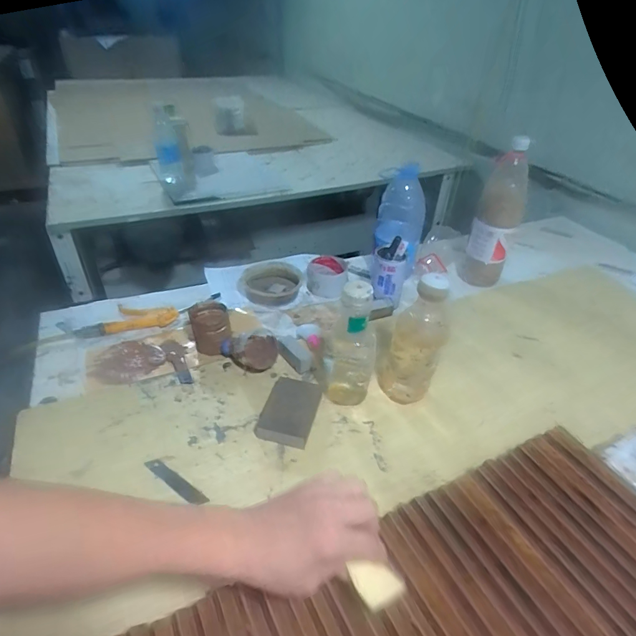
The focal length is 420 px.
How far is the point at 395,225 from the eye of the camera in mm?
871

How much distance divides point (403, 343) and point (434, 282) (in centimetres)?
10.7

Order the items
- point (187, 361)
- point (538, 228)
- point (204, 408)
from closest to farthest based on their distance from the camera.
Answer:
point (204, 408), point (187, 361), point (538, 228)

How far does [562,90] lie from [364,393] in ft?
3.806

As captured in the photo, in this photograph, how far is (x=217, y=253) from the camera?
155.4 cm

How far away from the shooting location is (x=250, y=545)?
0.324 m

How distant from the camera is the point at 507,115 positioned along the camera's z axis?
128.4 centimetres

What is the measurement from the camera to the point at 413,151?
56.84 inches

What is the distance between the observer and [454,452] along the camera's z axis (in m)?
0.573

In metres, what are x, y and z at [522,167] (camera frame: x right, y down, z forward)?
(0.397, -0.293, 0.817)

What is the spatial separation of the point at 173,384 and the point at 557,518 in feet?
1.771

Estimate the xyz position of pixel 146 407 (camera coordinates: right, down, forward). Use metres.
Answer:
(-0.255, 0.133, 0.626)

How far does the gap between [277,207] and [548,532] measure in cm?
110.0

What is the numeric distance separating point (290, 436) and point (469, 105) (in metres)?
1.288

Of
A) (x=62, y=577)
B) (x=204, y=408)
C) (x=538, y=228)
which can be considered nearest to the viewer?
(x=62, y=577)

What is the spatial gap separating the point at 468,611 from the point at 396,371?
29.1 centimetres

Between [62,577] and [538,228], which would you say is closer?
[62,577]

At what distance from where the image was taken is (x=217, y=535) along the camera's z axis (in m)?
0.325

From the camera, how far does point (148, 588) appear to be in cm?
43.4

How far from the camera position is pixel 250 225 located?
4.592ft

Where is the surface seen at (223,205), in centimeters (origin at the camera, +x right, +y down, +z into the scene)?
(-27.5, -32.8, 122.5)

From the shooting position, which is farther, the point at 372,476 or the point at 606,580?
the point at 372,476

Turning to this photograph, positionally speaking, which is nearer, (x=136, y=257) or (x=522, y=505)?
(x=522, y=505)
